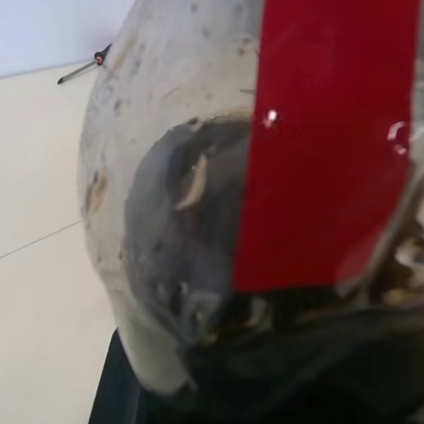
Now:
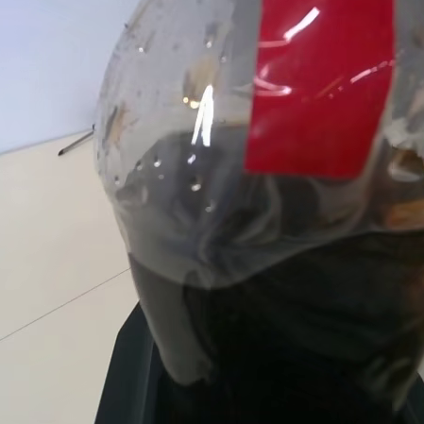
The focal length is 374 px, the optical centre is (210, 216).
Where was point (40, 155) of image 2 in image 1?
[35, 83]
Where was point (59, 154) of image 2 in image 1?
[59, 82]
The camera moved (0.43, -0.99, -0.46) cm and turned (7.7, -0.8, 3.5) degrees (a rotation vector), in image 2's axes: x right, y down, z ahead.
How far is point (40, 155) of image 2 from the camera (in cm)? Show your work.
Same point in image 1: (35, 83)
Lens distortion: small
Corrected for the turn = (35, 83) rotated by (-7.7, 0.8, -3.5) degrees = (41, 148)
Shift in y = 148 - 155 = -7 px, too small to triangulate
Estimated depth ~ 51.0 cm
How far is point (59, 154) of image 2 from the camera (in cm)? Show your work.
Same point in image 1: (59, 82)
Lens distortion: small
Corrected for the turn = (59, 82) rotated by (-7.7, 0.8, -3.5) degrees = (64, 146)
Shift in y = 146 - 154 = -8 px, too small to triangulate
Estimated depth ~ 50.1 cm
